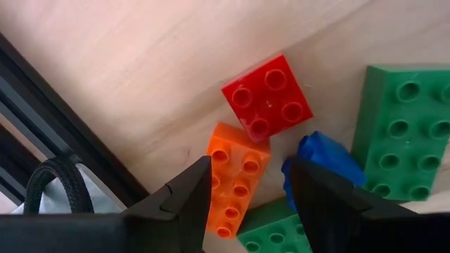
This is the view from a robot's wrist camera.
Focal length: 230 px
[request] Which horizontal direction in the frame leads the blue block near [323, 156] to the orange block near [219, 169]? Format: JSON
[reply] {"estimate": "left"}
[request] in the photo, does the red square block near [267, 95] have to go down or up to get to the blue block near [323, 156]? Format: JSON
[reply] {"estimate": "down"}
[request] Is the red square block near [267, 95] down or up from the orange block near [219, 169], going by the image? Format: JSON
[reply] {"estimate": "up"}
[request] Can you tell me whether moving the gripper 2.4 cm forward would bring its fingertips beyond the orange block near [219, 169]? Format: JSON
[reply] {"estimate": true}
